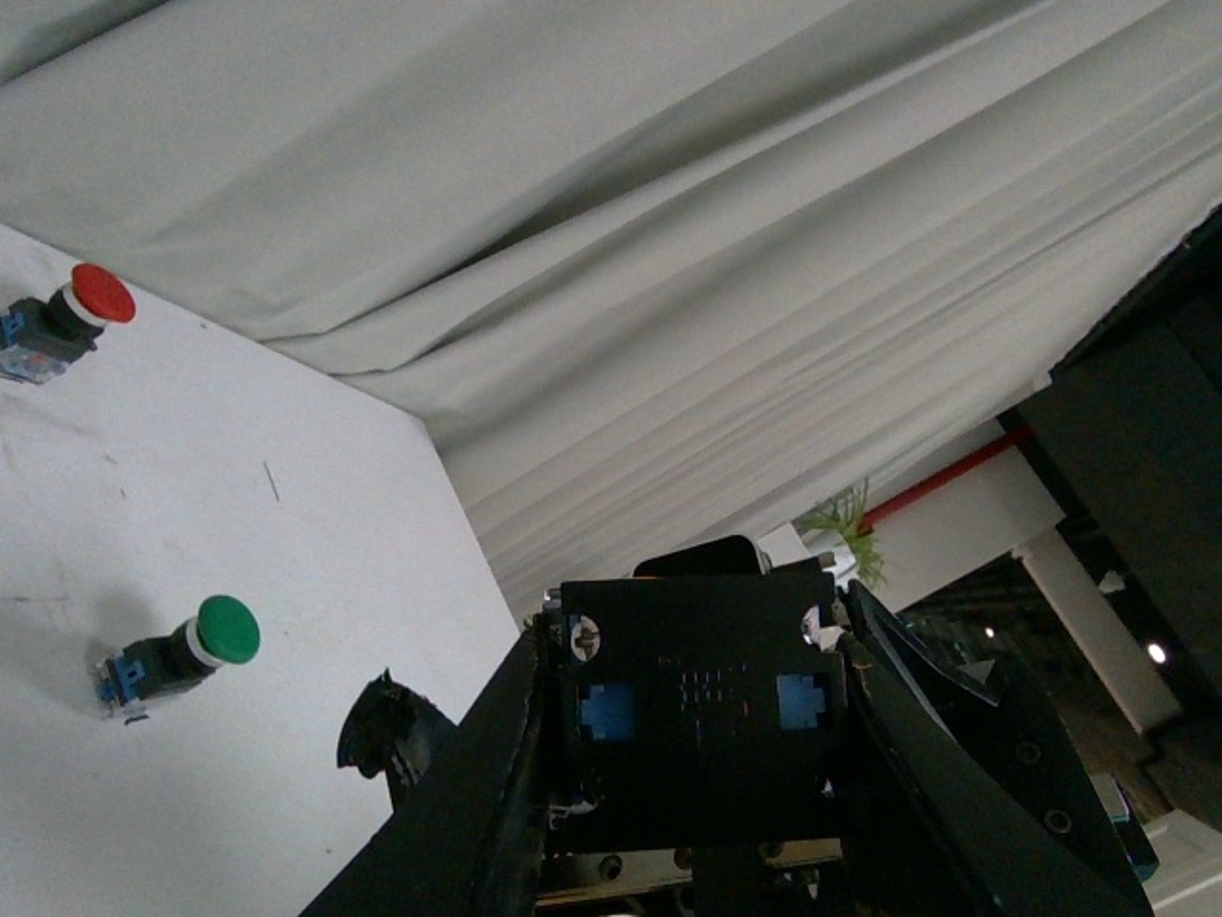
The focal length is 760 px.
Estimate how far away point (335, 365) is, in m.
0.768
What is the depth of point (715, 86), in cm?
63.0
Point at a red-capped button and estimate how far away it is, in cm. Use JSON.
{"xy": [100, 291], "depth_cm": 42.5}
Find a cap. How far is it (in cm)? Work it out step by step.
Location: (226, 625)
Opposite edges: (228, 597), (228, 661)
Apparent size = 661 - 597 = 64 px
Real size: about 3.4 cm
Depth = focal length * real size / apparent size = 760 * 3.4 / 64 = 40.4 cm
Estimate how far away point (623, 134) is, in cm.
64.2
